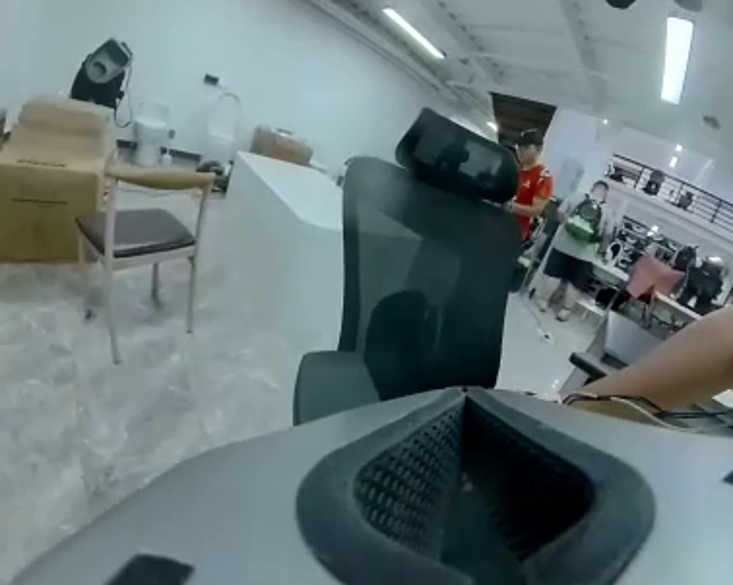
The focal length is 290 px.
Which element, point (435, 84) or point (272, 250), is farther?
point (435, 84)

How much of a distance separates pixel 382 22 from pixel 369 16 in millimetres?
218

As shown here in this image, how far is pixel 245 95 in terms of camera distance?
3386mm

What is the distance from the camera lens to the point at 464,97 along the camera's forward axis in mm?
4367

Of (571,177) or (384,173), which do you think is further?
(571,177)

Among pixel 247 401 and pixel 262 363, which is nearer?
pixel 247 401

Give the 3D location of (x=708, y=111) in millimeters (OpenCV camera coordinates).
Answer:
(3409, -1811, 1284)

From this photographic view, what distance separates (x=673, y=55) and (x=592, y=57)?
4.177ft

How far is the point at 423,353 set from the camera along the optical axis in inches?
26.82

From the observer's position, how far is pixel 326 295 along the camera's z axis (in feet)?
4.71

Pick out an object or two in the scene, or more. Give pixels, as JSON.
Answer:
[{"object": "wooden chair", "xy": [152, 239]}]

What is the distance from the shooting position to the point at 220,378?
1.15 m

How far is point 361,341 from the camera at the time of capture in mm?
631

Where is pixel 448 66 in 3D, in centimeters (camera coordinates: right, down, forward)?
(114.8, -372.8, 383.6)

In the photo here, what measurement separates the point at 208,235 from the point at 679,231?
6044 mm

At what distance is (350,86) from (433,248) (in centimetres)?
446.1

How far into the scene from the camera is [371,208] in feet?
2.06

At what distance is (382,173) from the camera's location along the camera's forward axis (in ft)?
2.06
